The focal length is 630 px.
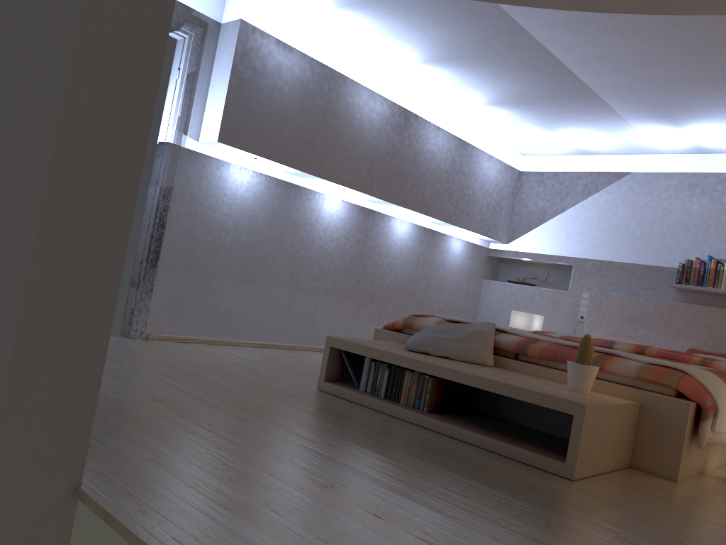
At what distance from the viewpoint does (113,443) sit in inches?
75.0

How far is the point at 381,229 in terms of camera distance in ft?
18.9

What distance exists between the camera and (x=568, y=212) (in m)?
6.57

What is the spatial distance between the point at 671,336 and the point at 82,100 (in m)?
5.49

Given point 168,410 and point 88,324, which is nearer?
point 88,324

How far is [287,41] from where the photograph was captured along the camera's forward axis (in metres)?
4.46

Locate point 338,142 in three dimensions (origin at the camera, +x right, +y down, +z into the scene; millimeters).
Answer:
(-192, -1016, 4936)

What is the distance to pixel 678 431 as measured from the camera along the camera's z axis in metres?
2.84

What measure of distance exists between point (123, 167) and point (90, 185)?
0.09 meters

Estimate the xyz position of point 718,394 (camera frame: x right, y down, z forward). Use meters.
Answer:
(1.70, 0.59, 3.01)

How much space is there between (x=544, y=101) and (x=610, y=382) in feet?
9.28

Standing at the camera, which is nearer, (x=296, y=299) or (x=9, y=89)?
(x=9, y=89)

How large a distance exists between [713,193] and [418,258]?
2.73 m

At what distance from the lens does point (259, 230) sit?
4754mm

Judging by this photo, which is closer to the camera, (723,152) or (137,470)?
(137,470)

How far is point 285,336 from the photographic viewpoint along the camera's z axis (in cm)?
506

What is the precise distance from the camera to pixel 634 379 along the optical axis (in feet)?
10.2

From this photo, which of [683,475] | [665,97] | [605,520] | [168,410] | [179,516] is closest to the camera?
[179,516]

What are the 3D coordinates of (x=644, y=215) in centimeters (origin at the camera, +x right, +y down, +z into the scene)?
(271, -55, 604)

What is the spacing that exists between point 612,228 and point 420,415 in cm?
406

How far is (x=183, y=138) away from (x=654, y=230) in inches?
172

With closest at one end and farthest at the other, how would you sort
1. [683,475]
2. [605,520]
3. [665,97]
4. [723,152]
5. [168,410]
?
1. [605,520]
2. [168,410]
3. [683,475]
4. [665,97]
5. [723,152]

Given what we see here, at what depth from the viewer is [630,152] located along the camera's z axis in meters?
6.14
